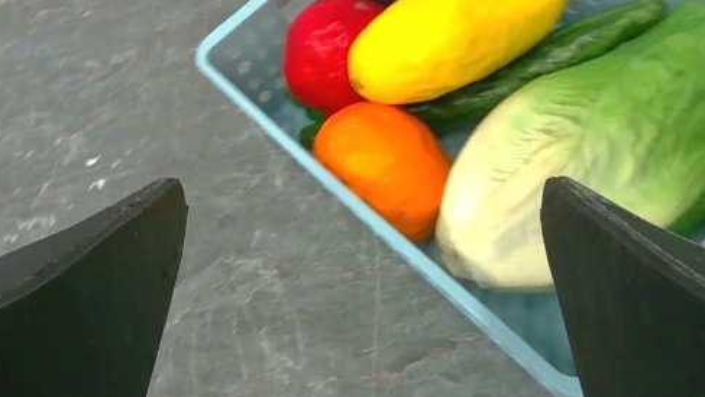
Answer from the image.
If this photo were printed and then turned round through a full circle, which side would the yellow mango be on, right or left? Answer in JSON.
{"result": "right"}

Would cropping away the left half of the photo leave the yellow mango in it? Answer in JSON.
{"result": "yes"}

